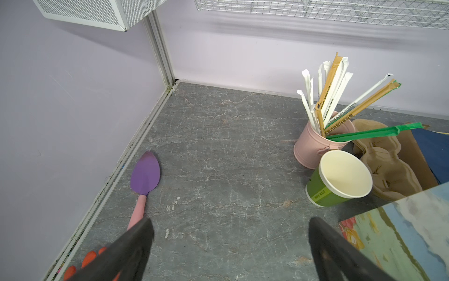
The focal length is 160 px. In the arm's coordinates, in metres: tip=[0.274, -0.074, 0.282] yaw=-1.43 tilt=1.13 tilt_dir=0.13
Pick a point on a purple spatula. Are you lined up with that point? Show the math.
Purple spatula: at (145, 176)
Going straight down, the gripper lands at: (223, 259)
Offset right in the picture: about -0.198 m
Offset up in the picture: about 0.160 m
Picture right, in the arm's axes = (cos(yaw), sin(yaw)) = (cos(-1.43), sin(-1.43)) = (0.140, -0.990)
Picture up, in the arm's axes = (-sin(yaw), cos(yaw)) = (0.990, 0.140)
Move = offset right * picture right + offset up * picture up = -0.198 * (0.140, -0.990) + 0.160 * (0.990, 0.140) = (0.131, 0.218) m
Goal = tip + move = (0.274, -0.074) + (0.131, 0.218) = (0.405, 0.144) m
Distance to move = sqrt(0.131^2 + 0.218^2) = 0.254 m
Lined up (within 0.02 m)? 0.254 >= 0.02, so no
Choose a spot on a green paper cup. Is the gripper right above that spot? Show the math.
Green paper cup: at (340, 180)
Going straight down, the gripper lands at: (223, 259)
Offset right in the picture: about 0.254 m
Offset up in the picture: about 0.125 m
Picture right, in the arm's axes = (cos(yaw), sin(yaw)) = (cos(-1.43), sin(-1.43)) = (0.140, -0.990)
Picture up, in the arm's axes = (-sin(yaw), cos(yaw)) = (0.990, 0.140)
Move = offset right * picture right + offset up * picture up = 0.254 * (0.140, -0.990) + 0.125 * (0.990, 0.140) = (0.159, -0.234) m
Goal = tip + move = (0.274, -0.074) + (0.159, -0.234) = (0.433, -0.308) m
Distance to move = sqrt(0.159^2 + (-0.234)^2) = 0.283 m
Lined up (within 0.02 m)? 0.283 >= 0.02, so no
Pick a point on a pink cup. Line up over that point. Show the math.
Pink cup: at (312, 145)
Going straight down, the gripper lands at: (223, 259)
Offset right in the picture: about 0.204 m
Offset up in the picture: about 0.193 m
Picture right, in the arm's axes = (cos(yaw), sin(yaw)) = (cos(-1.43), sin(-1.43)) = (0.140, -0.990)
Picture up, in the arm's axes = (-sin(yaw), cos(yaw)) = (0.990, 0.140)
Move = offset right * picture right + offset up * picture up = 0.204 * (0.140, -0.990) + 0.193 * (0.990, 0.140) = (0.220, -0.175) m
Goal = tip + move = (0.274, -0.074) + (0.220, -0.175) = (0.494, -0.249) m
Distance to move = sqrt(0.220^2 + (-0.175)^2) = 0.281 m
Lined up before moving (within 0.02 m)? 0.281 >= 0.02, so no
